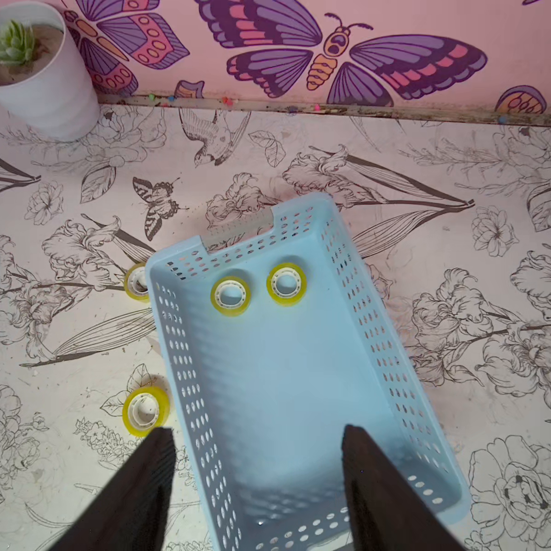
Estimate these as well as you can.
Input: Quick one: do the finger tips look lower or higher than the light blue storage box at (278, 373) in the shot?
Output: lower
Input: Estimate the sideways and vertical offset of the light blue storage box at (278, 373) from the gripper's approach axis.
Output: right: 2.3 centimetres; down: 17.4 centimetres
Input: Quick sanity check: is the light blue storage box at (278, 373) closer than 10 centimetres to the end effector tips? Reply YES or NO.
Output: NO
